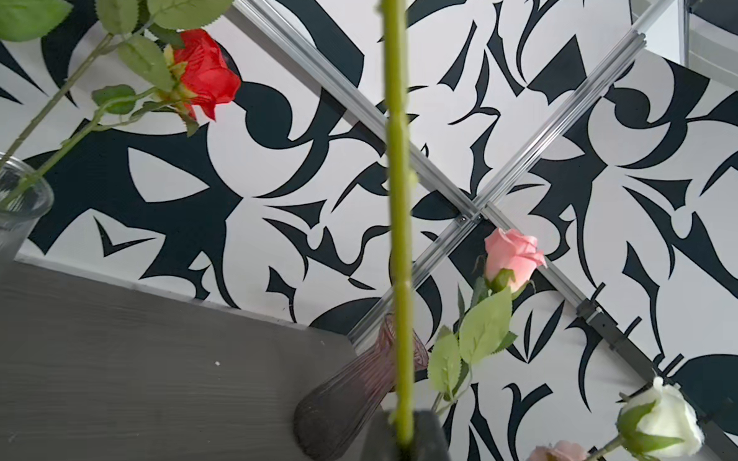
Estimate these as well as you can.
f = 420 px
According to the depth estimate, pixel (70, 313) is 540 millimeters from the camera.
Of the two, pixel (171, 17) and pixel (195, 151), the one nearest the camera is pixel (171, 17).
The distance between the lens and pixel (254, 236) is 746 millimeters.
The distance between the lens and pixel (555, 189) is 903 millimeters.
